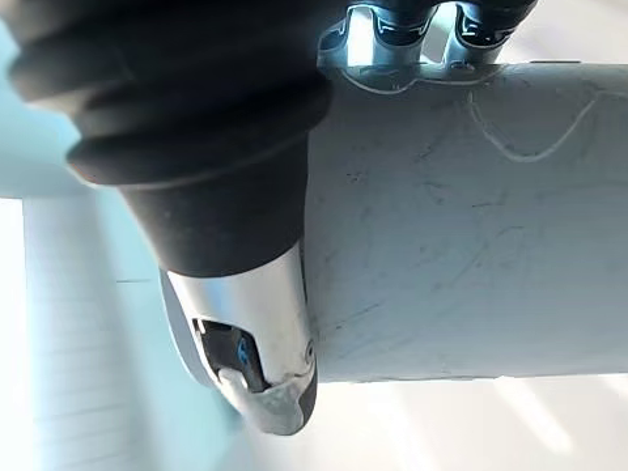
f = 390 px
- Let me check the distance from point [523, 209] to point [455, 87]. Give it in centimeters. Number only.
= 2.9
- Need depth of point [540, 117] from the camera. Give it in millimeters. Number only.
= 83
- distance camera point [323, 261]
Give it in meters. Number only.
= 0.078
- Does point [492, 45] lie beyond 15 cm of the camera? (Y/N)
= N
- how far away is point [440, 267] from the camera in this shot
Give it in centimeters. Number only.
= 8.0
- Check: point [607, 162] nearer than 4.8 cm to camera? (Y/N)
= N
